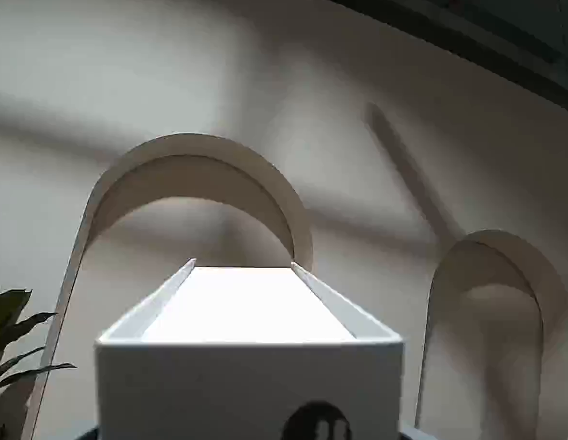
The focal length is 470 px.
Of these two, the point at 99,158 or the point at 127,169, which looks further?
the point at 127,169

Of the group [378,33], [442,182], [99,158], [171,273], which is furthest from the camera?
[378,33]

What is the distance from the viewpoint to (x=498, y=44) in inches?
91.36

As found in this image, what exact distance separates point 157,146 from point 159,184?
0.156 m

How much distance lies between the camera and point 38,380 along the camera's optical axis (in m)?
1.293

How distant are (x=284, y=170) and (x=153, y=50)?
651 mm

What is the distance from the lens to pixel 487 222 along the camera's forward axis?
199.3cm

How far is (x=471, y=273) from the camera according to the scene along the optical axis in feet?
6.984

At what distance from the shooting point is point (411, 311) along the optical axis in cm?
174.7

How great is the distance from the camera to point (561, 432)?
1865 millimetres

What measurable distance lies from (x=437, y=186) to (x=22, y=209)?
1.556 meters

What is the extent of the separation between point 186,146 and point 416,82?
41.27 inches

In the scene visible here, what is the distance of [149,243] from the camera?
1698mm

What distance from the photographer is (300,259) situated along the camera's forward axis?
1.796 metres

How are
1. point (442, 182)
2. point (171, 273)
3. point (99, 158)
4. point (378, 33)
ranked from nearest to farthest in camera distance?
point (99, 158)
point (171, 273)
point (442, 182)
point (378, 33)

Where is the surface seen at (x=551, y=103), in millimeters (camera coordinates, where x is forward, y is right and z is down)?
(2367, 1355, -605)

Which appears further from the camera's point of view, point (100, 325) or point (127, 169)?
point (127, 169)

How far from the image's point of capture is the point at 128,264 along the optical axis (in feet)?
5.412

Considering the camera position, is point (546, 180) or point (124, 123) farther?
point (546, 180)

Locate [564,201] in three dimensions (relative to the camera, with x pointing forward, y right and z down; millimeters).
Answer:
(2197, 1331, -105)

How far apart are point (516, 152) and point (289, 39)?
115.1cm

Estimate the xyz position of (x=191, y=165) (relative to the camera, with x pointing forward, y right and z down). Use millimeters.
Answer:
(1840, -361, -220)

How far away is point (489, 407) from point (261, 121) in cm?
155.3
